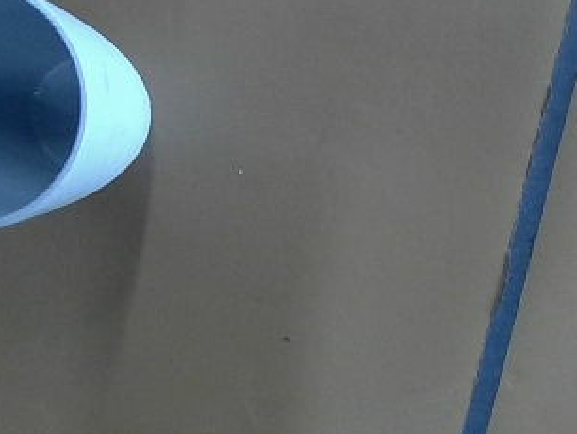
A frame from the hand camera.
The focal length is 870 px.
Input: Estimate depth: point (244, 121). Measure in millimeters.
Output: around 370 mm
Input: Could you estimate how far point (378, 240) is from the camera? Measure in millimeters.
Output: around 367 mm
Input: Find the depth of point (202, 334). Measure in millimeters.
Output: around 381 mm
Input: Quick one: depth of point (398, 182)? Measure in millimeters.
Output: around 363 mm
Input: Is point (379, 170) nearer than 500 mm to the camera or not?
Output: yes
Input: I want to know how far point (370, 231) is from the camera. Measure in millimeters.
Output: around 367 mm
Input: Estimate depth: point (517, 246). Measure in millimeters.
Output: around 359 mm
